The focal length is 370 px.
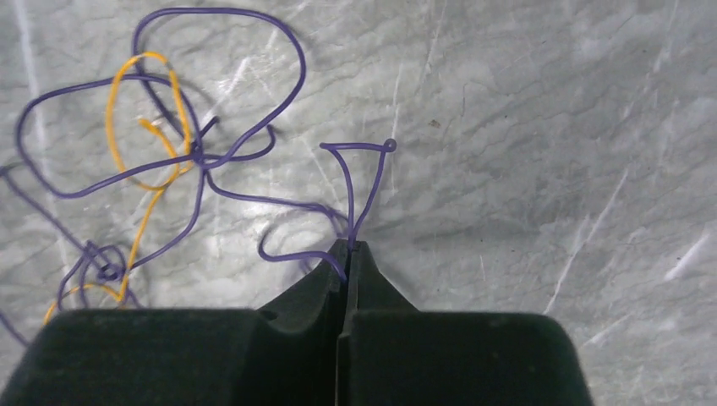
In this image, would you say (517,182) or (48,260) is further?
(48,260)

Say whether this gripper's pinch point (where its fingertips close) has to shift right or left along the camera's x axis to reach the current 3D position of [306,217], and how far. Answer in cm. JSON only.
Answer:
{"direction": "left", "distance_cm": 1.9}

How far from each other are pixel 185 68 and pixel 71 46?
4.3cm

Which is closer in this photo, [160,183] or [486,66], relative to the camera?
[486,66]

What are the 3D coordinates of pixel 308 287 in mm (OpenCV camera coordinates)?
(-14, 22, 93)

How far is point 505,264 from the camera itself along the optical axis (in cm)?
16.1

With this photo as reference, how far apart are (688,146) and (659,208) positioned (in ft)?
0.085

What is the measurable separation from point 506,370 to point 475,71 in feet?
0.400

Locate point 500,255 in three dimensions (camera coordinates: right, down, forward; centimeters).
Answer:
(5.9, 2.4, 16.0)

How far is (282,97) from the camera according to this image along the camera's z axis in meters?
0.139

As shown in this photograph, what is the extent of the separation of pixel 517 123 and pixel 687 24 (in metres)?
0.062

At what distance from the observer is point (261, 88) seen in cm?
13.8

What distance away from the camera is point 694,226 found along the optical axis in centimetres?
15.0

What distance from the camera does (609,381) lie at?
0.601 ft

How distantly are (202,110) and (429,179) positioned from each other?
94 mm

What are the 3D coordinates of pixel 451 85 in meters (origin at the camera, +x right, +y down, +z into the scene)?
(0.032, -0.042, 0.134)

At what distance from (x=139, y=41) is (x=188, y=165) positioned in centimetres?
4.9

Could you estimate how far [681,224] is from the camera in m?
0.149

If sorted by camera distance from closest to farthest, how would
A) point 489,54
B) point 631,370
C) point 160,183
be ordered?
point 489,54, point 160,183, point 631,370

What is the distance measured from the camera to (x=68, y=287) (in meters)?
0.180

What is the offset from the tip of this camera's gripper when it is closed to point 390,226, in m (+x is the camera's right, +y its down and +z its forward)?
(0.016, -0.008, 0.008)

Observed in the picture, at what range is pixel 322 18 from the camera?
0.128 meters

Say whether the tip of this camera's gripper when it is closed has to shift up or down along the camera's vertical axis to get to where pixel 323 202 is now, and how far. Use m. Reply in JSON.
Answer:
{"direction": "up", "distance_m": 0.018}

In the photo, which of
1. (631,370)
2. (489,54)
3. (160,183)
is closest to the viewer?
(489,54)

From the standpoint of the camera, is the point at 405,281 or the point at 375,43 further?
the point at 405,281

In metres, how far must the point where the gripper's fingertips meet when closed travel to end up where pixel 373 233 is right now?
0.014

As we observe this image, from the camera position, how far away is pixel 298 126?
143 mm
